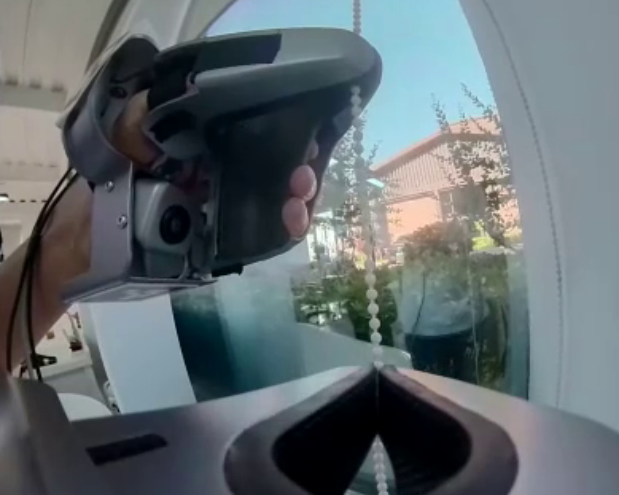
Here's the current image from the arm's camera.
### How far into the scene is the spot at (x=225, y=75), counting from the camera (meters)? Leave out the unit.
0.097

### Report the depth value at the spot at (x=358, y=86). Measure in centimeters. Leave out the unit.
10.2

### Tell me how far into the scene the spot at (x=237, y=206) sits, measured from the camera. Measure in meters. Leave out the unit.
0.133

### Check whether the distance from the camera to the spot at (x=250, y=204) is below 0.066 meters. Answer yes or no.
No

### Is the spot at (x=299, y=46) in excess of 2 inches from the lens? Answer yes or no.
Yes

